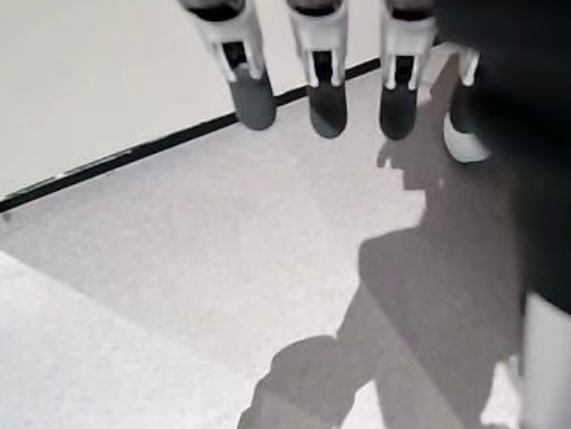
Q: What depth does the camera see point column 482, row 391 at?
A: ~56.6 cm
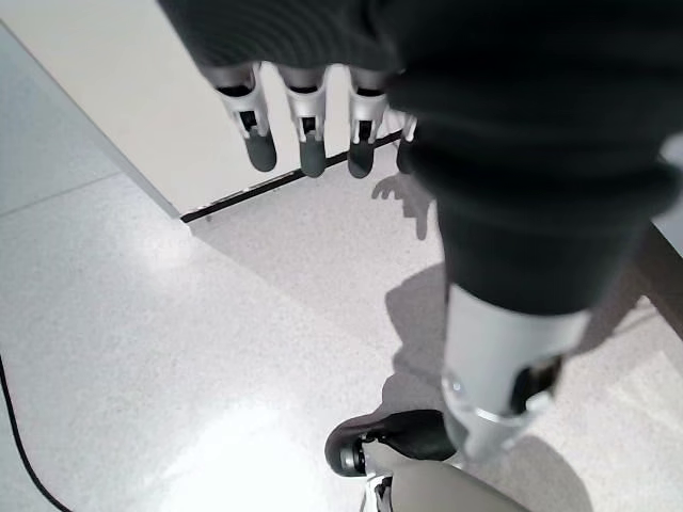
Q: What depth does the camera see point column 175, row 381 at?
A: ~50.1 cm
